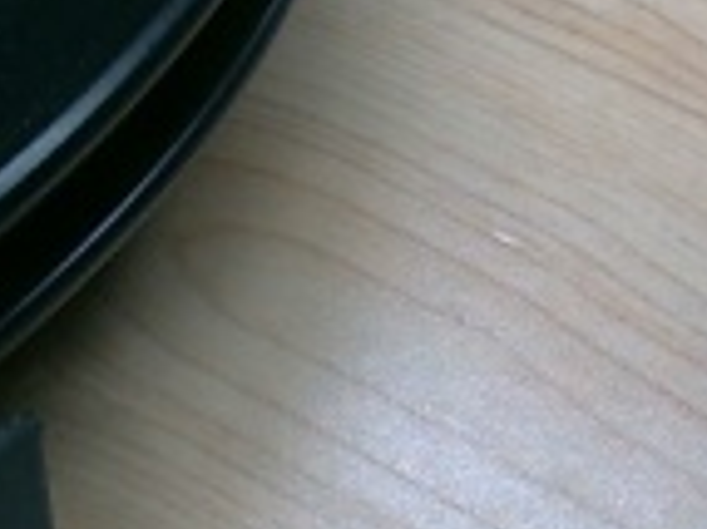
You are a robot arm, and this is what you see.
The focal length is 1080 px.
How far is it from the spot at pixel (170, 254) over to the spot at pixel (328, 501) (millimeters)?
35mm
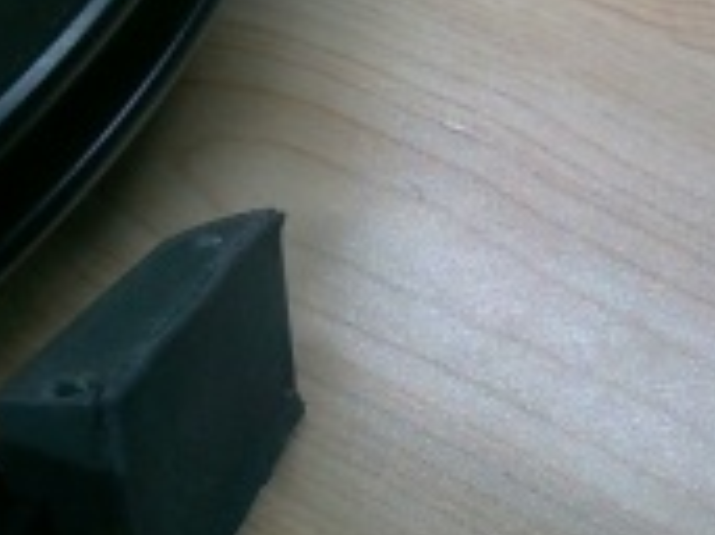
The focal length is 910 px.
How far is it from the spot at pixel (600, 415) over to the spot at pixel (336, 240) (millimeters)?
39mm
